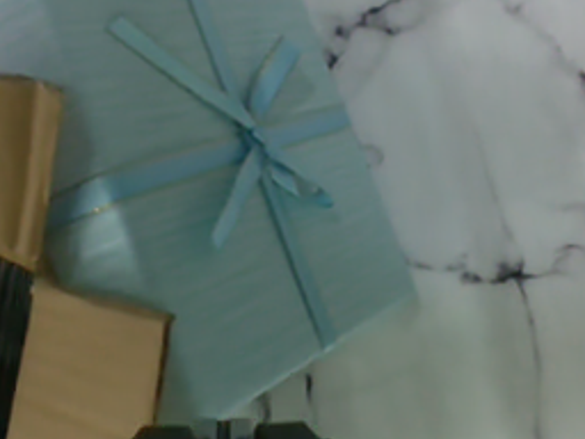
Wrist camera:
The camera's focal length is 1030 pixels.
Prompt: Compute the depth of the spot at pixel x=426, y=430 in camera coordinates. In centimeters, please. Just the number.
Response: 43.1

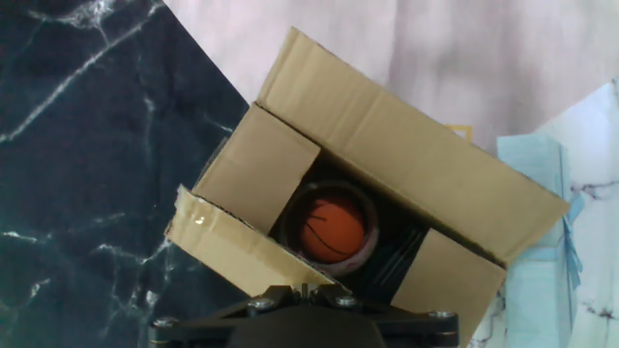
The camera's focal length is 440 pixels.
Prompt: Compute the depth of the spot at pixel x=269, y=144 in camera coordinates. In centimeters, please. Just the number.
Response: 28.9

